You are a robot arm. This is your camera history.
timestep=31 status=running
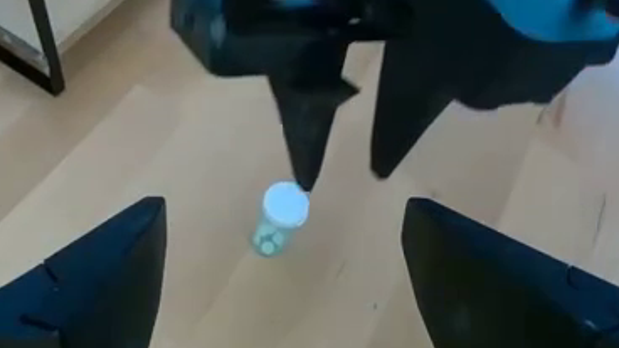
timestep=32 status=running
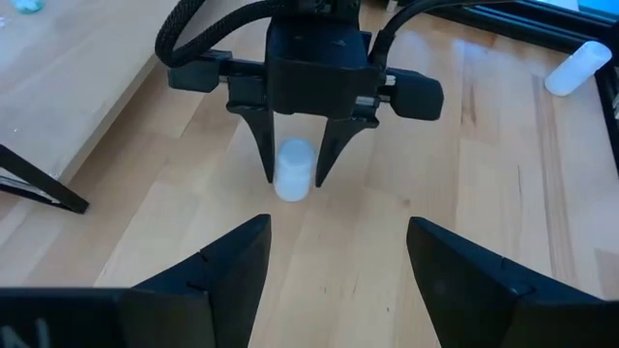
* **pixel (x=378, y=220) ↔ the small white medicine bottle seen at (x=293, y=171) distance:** 9.9 cm
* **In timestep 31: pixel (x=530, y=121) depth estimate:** 48.3 cm
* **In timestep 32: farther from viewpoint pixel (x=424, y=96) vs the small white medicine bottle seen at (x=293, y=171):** The small white medicine bottle seen at (x=293, y=171)
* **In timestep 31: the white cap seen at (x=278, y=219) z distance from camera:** 31.2 cm
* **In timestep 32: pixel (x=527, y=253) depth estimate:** 29.4 cm
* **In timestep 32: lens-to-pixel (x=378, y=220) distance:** 29.3 cm
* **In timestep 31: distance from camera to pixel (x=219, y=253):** 35.6 cm
